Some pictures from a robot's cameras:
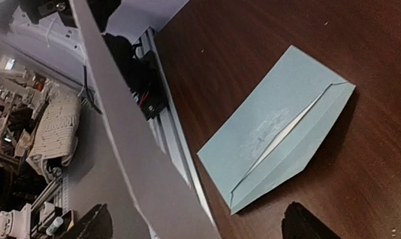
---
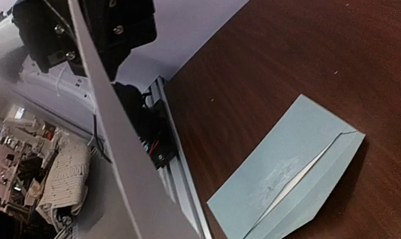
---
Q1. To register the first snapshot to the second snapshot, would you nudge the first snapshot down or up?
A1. down

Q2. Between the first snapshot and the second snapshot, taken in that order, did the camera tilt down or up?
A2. up

